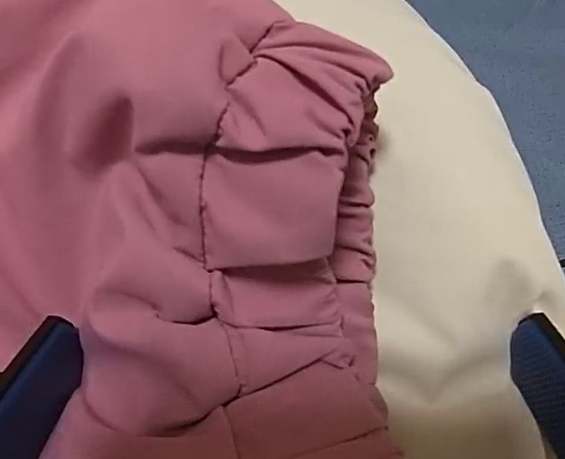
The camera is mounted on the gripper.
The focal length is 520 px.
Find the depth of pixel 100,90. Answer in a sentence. Looking through the camera, pixel 100,90 is about 9.2 cm away.
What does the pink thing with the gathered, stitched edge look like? It looks like part of a garment, probably a sleeve with an elasticated cuff.
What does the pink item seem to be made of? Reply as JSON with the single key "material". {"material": "fabric"}
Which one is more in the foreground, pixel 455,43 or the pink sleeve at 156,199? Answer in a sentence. In the depth comparison of pixel 455,43 and the pink sleeve at 156,199, the closer one is the pink sleeve at 156,199.
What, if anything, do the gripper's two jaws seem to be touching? The left jaw seems to be touching the pink item and the right jaw the cream-coloured item.
